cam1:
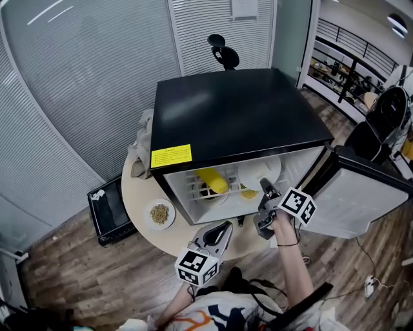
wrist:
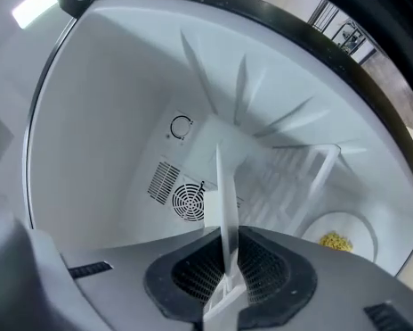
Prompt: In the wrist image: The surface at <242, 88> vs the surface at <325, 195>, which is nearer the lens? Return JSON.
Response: {"estimate": "surface at <242, 88>"}

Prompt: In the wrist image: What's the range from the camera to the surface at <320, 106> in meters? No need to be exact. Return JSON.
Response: {"estimate_m": 0.05}

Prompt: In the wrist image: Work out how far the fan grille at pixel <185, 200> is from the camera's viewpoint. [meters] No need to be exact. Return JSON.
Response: {"estimate_m": 0.27}

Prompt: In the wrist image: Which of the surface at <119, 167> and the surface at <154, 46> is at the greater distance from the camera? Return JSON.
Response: {"estimate": "surface at <119, 167>"}

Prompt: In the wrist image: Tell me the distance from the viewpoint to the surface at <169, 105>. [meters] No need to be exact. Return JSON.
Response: {"estimate_m": 0.26}

